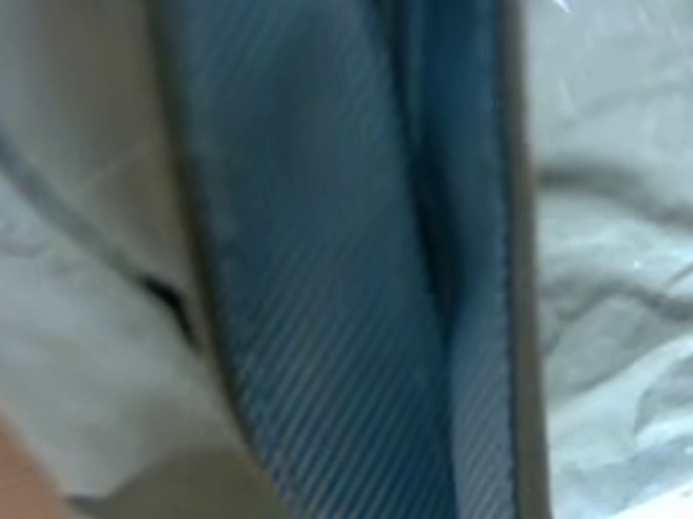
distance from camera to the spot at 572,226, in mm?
The distance between the lens and the spot at 572,226 is 249 millimetres.
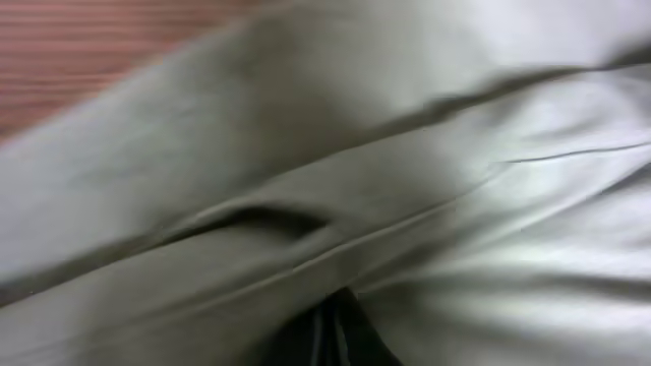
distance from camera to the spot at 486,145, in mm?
The distance between the lens and the spot at 486,145 is 119 millimetres.
